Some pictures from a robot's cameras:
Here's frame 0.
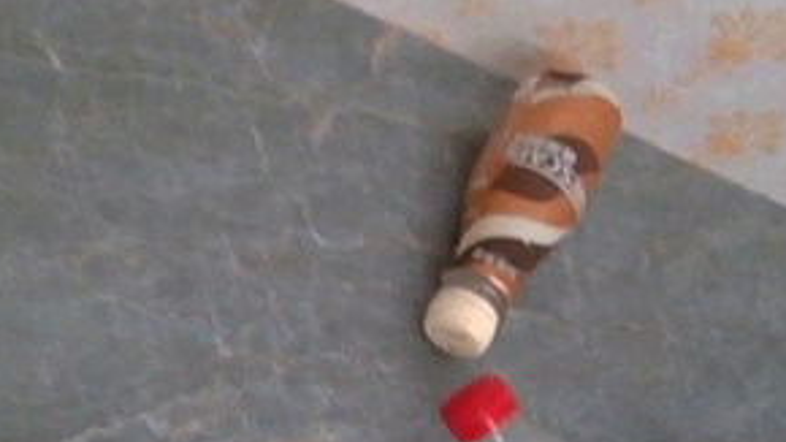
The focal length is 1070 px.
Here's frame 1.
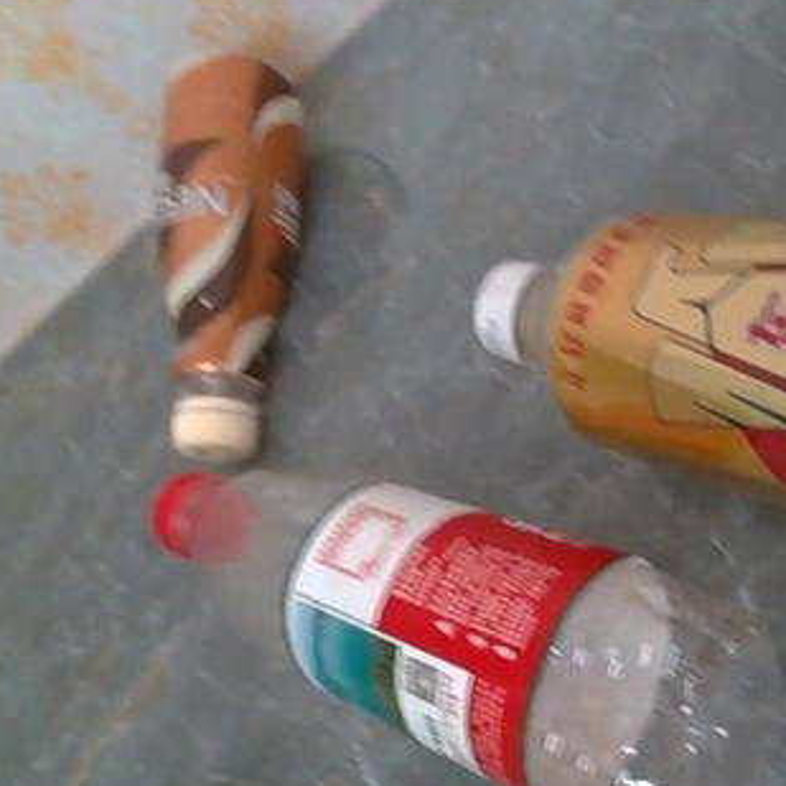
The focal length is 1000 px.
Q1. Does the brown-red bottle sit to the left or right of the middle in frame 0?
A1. right

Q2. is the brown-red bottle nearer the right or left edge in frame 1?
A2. left

